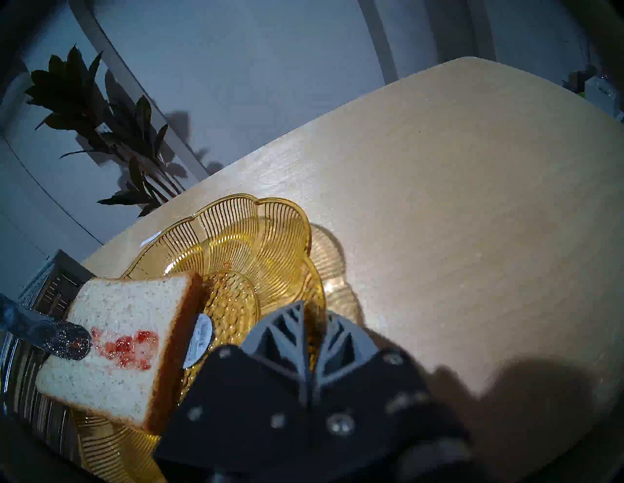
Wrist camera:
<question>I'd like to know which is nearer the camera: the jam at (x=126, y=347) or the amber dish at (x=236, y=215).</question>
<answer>The jam</answer>
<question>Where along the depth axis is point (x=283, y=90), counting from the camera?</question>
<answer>Around 139 centimetres</answer>
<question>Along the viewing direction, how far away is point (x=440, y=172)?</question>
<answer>Around 16 centimetres</answer>
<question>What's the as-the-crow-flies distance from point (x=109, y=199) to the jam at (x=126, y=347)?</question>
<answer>Around 155 centimetres</answer>
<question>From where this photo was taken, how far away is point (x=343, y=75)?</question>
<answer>Around 122 centimetres</answer>
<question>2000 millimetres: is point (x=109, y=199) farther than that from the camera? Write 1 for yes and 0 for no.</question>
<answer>0</answer>
